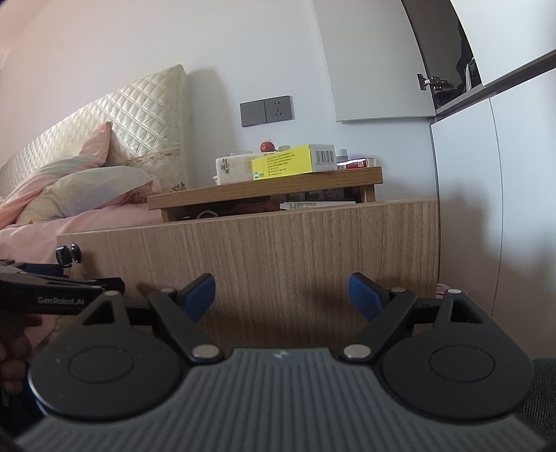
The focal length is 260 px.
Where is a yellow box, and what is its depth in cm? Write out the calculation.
Position in the image: (308, 157)
Endpoints: (292, 148), (295, 174)
Size in the image = sqrt((295 - 292)**2 + (174 - 148)**2) = 26 px
Real size ~ 3.8 cm
Distance = focal length * real size / size in the image = 260 * 3.8 / 26 = 38.0 cm
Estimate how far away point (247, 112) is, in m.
0.821
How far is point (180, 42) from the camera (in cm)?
81.4
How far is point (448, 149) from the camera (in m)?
0.640
